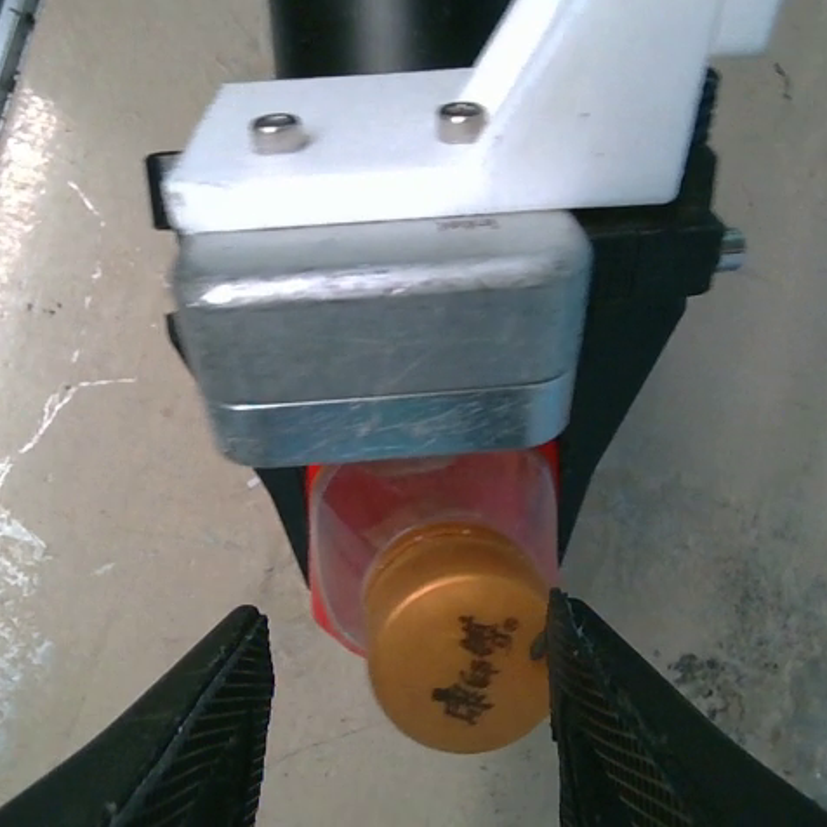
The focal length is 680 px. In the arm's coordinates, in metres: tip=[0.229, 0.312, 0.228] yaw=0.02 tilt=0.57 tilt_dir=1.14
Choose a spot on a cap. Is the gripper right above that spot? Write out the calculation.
Cap: at (456, 600)
Going straight down, the gripper lands at: (406, 638)
Offset right in the image ≈ 0.006 m
Offset up in the image ≈ 0.006 m
Image right, in the arm's axes = (cos(yaw), sin(yaw)) = (cos(0.02), sin(0.02)) = (1.000, 0.020)
Image up, in the arm's axes = (-sin(yaw), cos(yaw)) = (-0.020, 1.000)
Move = offset right * image right + offset up * image up = 0.006 * (1.000, 0.020) + 0.006 * (-0.020, 1.000) = (0.006, 0.006) m
Target = tip + move = (0.229, 0.312) + (0.006, 0.006) = (0.235, 0.318) m
Distance to move = sqrt(0.006^2 + 0.006^2) = 0.008 m
Lined up (within 0.02 m)? 0.008 < 0.02, so yes
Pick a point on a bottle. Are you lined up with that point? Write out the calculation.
Bottle: at (433, 549)
Going straight down, the gripper lands at: (406, 638)
Offset right in the image ≈ 0.006 m
Offset up in the image ≈ 0.012 m
Image right, in the arm's axes = (cos(yaw), sin(yaw)) = (cos(0.02), sin(0.02)) = (1.000, 0.020)
Image up, in the arm's axes = (-sin(yaw), cos(yaw)) = (-0.020, 1.000)
Move = offset right * image right + offset up * image up = 0.006 * (1.000, 0.020) + 0.012 * (-0.020, 1.000) = (0.006, 0.012) m
Target = tip + move = (0.229, 0.312) + (0.006, 0.012) = (0.235, 0.324) m
Distance to move = sqrt(0.006^2 + 0.012^2) = 0.013 m
Lined up (within 0.02 m)? 0.013 < 0.02, so yes
